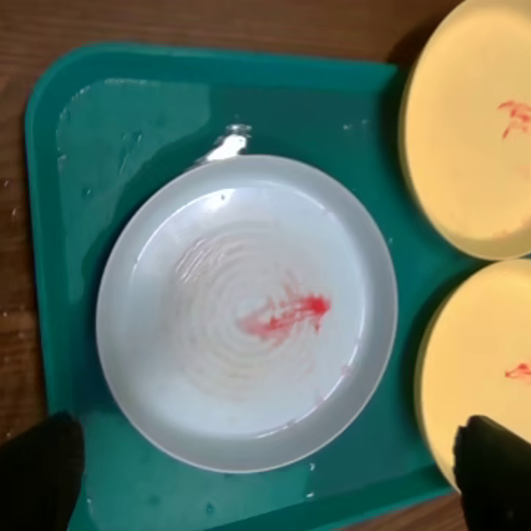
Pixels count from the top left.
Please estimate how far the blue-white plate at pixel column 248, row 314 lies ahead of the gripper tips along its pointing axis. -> About 181 millimeters.
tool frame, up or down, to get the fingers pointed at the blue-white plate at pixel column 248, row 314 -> Move down.
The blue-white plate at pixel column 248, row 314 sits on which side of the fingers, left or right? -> Easy: left.
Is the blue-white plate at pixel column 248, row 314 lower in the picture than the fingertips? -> No.
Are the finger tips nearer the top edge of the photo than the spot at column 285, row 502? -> Yes.
